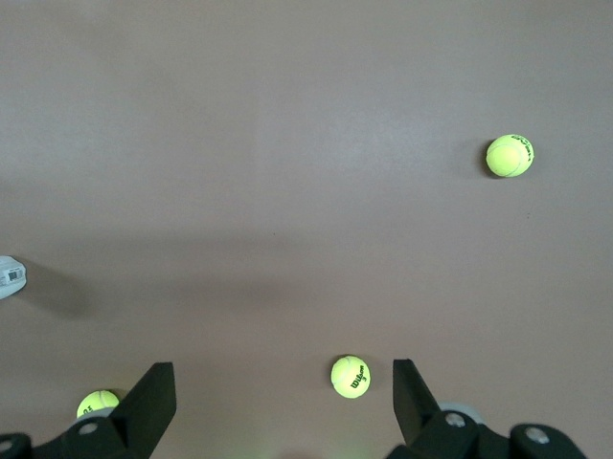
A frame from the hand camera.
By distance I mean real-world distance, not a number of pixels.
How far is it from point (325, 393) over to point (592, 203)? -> 57.7 centimetres
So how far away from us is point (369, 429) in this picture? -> 69.7 centimetres
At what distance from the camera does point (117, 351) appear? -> 68.9 centimetres
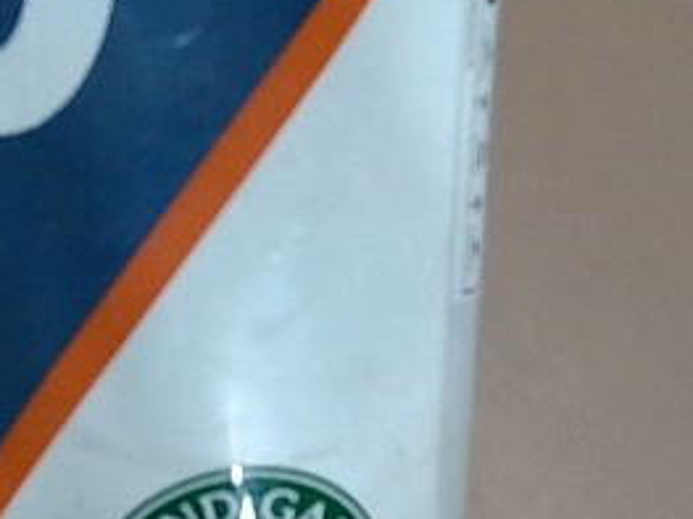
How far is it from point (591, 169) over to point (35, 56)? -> 26.6 centimetres
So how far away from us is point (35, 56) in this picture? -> 8.6 centimetres
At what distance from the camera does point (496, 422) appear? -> 33.1 centimetres
